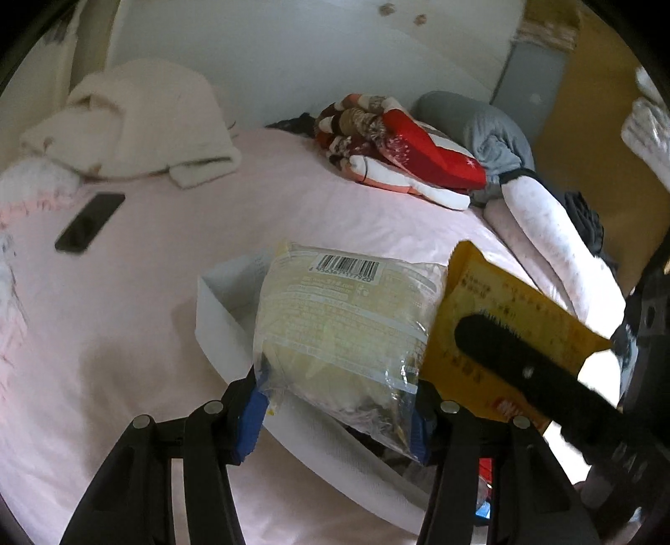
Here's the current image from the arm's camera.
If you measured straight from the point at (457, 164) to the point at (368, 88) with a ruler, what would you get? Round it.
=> ~0.68 meters
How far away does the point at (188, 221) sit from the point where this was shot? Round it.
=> ~0.37 meters
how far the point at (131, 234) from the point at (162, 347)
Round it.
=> ~0.22 meters
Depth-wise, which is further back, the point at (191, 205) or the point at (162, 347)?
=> the point at (191, 205)
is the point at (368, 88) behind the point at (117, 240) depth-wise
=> yep
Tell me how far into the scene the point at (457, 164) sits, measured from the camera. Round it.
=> ~0.65 meters
